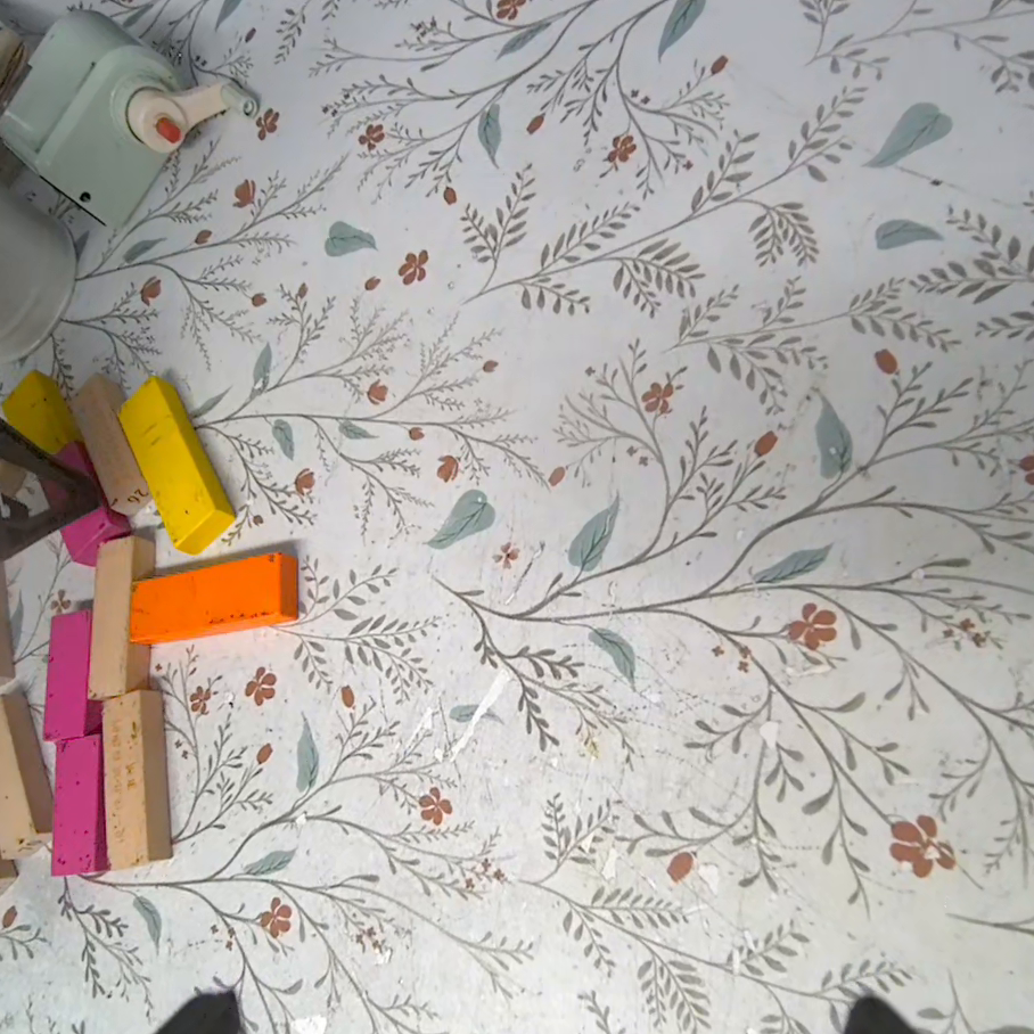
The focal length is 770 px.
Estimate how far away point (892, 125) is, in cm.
30.1
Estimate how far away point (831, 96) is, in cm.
31.2
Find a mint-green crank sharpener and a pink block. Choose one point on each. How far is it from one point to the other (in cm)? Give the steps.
Mint-green crank sharpener: pixel (101, 112), depth ≈ 40.2 cm
Pink block: pixel (79, 776), depth ≈ 37.1 cm
Difference in the image plane ≈ 31.8 cm
Depth difference = 40.2 − 37.1 = 3.1 cm
Total distance = √(difference in the image plane² + depth difference²) = √(31.8² + 3.1²) = 32.0 cm
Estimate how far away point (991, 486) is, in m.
0.27
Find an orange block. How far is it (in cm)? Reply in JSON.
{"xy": [230, 596], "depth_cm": 35.9}
